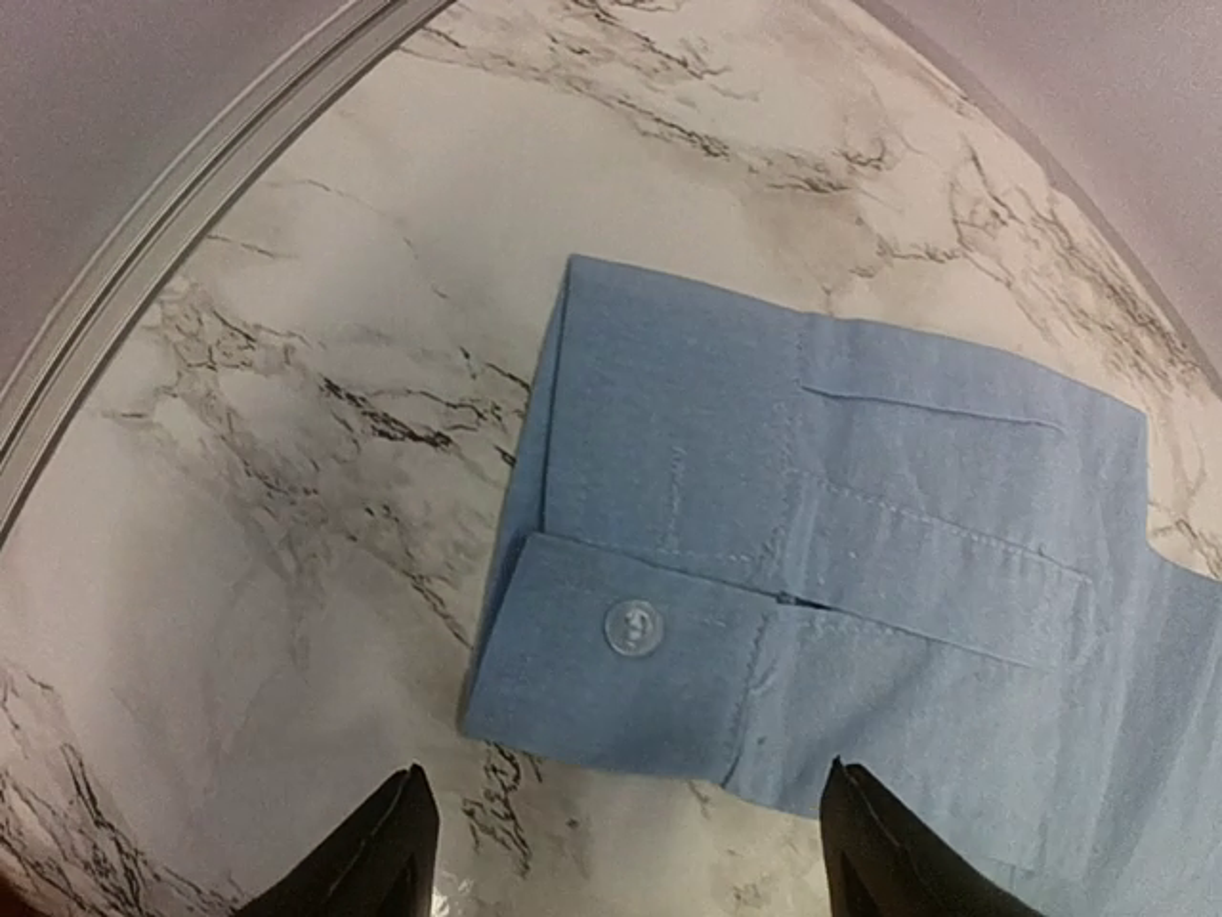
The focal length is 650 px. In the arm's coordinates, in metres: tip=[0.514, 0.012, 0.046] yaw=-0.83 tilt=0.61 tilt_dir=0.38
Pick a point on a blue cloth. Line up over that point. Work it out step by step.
Blue cloth: pixel (875, 526)
Spot straight below the gripper: (590, 747)
Gap right in the image ≈ 0.072 m
Gap up in the image ≈ 0.046 m
Image right, in the arm's axes = (cos(yaw), sin(yaw)) = (cos(-0.83), sin(-0.83)) = (0.675, -0.738)
Image up, in the arm's axes = (-sin(yaw), cos(yaw)) = (0.738, 0.675)
Move = gap right * image right + gap up * image up = 0.072 * (0.675, -0.738) + 0.046 * (0.738, 0.675) = (0.083, -0.022) m
New position = tip + move = (0.514, 0.012) + (0.083, -0.022) = (0.597, -0.010) m
Distance to move = sqrt(0.083^2 + (-0.022)^2) = 0.086 m
Lined up already (within 0.02 m)? 0.086 >= 0.02, so no
